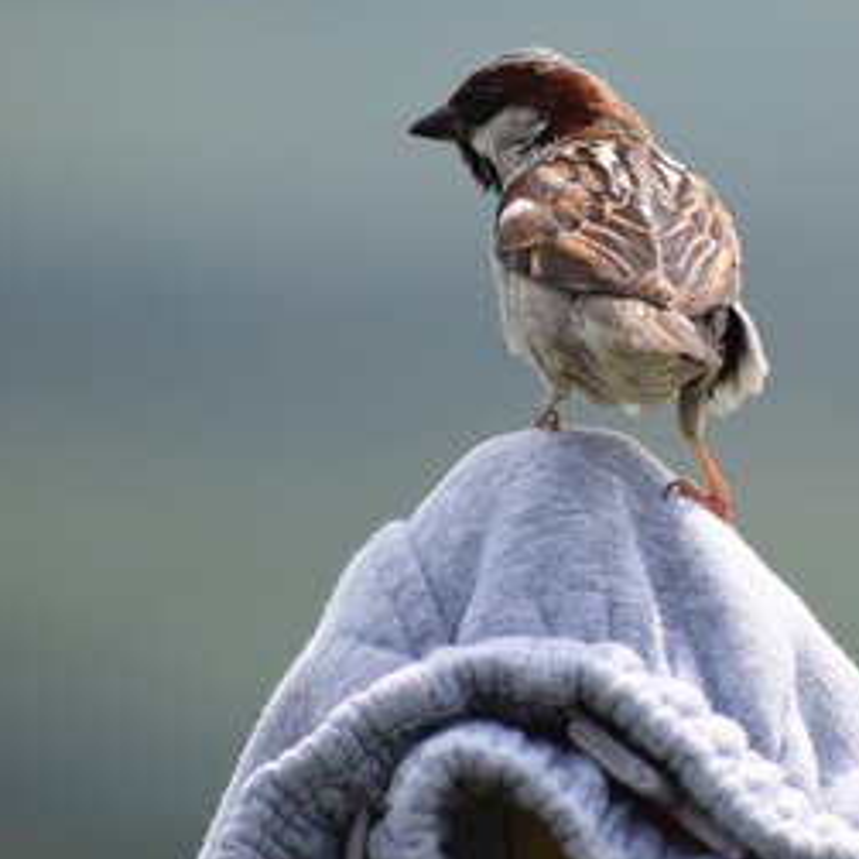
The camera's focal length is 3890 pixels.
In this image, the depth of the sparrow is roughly 26.8 inches.
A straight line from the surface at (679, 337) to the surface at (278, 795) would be 4.9 inches long.
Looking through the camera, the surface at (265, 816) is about 23.2 inches away.
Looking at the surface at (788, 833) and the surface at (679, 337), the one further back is the surface at (679, 337).
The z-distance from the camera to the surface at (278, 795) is 23.2 inches.
